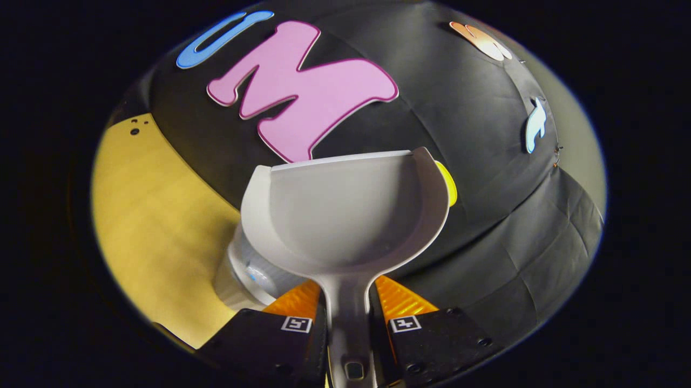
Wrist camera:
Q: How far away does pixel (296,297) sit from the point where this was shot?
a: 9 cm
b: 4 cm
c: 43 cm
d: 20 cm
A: a
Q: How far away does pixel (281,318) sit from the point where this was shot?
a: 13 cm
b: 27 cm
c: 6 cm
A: c
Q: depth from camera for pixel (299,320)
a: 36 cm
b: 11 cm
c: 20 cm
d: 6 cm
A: d
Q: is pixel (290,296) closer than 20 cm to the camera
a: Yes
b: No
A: a
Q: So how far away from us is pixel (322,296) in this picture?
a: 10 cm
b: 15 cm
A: a
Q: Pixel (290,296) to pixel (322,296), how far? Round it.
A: 2 cm
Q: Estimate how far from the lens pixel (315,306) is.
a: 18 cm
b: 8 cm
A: b
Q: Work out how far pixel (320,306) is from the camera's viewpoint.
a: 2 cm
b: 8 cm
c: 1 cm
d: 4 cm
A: b
